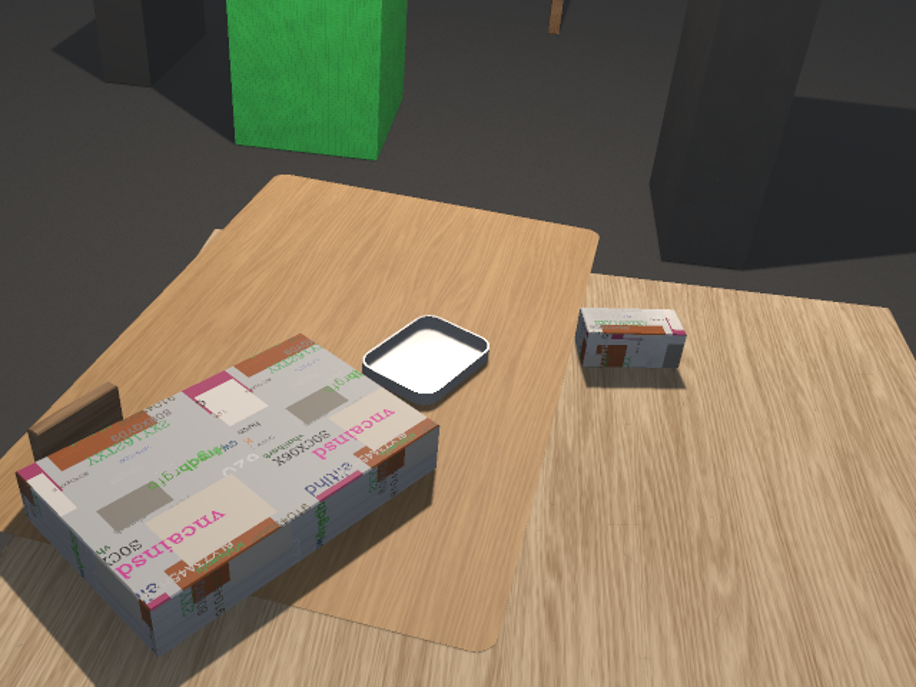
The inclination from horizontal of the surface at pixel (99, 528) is 0 degrees.
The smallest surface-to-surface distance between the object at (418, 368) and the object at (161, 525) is 3.0cm.
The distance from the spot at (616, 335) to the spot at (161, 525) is 33.4cm.
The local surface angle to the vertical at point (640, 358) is 0 degrees.
